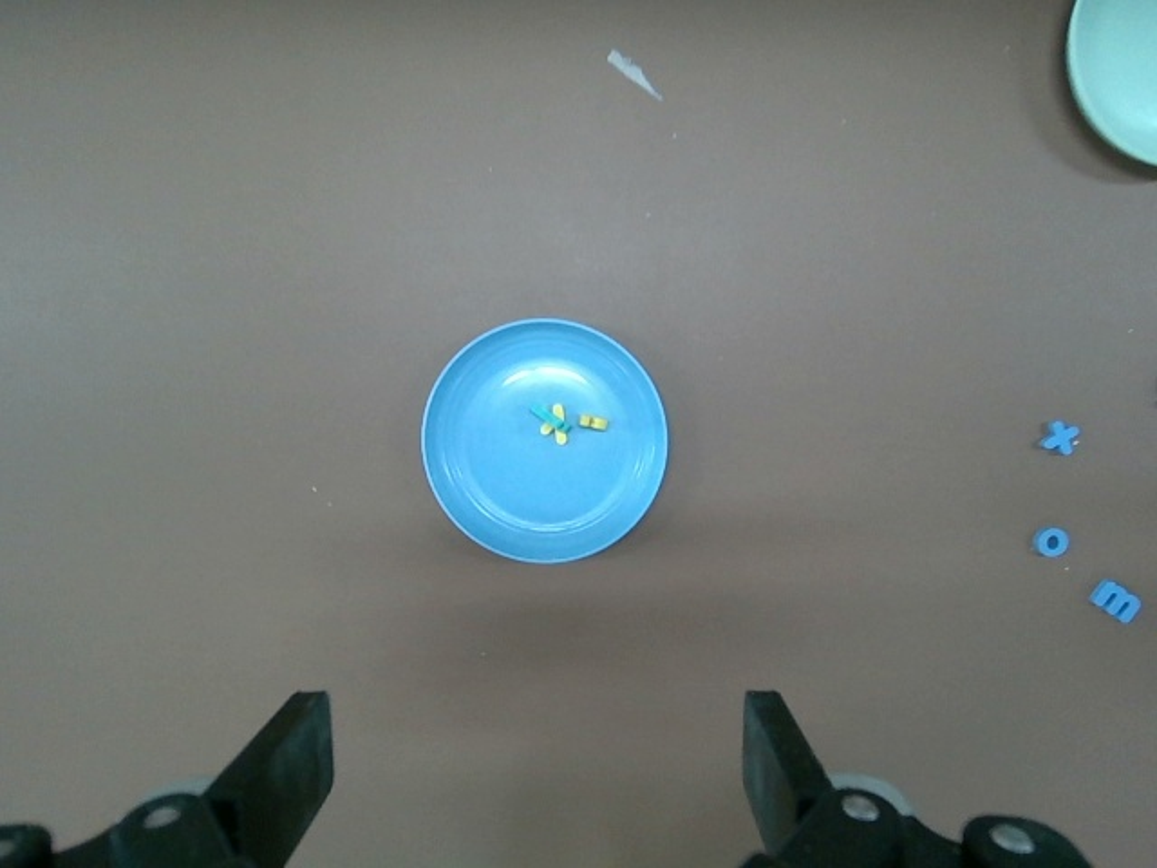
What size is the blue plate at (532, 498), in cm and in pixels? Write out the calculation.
Actual size: about 19.6 cm
Edge pixels: (422, 441), (666, 441)
Size in the image = 666 - 422 = 244 px
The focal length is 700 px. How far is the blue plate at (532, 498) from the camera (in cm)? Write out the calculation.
Distance = focal length * actual size / size in the image = 700 * 19.6 / 244 = 56.2 cm
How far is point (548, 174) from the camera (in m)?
0.565
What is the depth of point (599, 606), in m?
0.602
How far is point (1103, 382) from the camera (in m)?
0.576
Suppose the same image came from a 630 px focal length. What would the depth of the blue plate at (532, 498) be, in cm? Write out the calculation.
Distance = focal length * actual size / size in the image = 630 * 19.6 / 244 = 50.6 cm
